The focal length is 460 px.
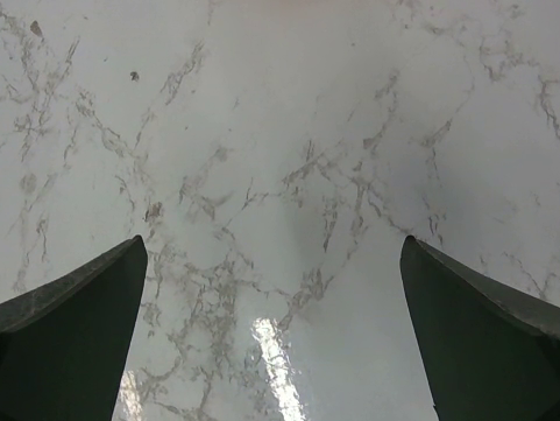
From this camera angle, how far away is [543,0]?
0.196 m

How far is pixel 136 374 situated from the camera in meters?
0.241

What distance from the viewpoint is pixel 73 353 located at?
99mm

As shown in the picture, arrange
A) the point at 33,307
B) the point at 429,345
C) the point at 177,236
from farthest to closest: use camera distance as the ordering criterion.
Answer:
the point at 177,236, the point at 429,345, the point at 33,307

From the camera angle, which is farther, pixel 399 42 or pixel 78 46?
pixel 78 46

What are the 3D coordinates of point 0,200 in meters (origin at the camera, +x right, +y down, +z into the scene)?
(-0.179, -0.007, 0.288)

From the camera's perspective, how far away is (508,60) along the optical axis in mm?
198

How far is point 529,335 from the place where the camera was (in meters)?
0.076

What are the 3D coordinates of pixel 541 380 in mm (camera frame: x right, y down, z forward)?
(41, 27, 73)

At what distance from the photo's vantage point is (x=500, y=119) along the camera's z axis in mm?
197

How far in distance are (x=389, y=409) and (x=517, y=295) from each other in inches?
4.81

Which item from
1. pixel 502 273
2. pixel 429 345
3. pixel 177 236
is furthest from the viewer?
pixel 177 236

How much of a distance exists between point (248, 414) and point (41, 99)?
228 mm

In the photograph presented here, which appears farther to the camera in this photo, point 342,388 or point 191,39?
point 191,39

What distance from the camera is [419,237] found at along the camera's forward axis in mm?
202

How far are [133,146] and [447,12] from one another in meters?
0.180

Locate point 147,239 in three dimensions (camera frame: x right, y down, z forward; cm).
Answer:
(-7.2, 1.6, 24.9)

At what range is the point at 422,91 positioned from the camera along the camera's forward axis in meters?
0.209

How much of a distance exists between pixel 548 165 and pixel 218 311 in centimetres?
16.4

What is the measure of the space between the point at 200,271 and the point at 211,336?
0.033 m

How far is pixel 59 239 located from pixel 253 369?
0.458 ft

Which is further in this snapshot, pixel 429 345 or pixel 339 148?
pixel 339 148

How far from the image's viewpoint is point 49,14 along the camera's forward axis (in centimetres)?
29.5
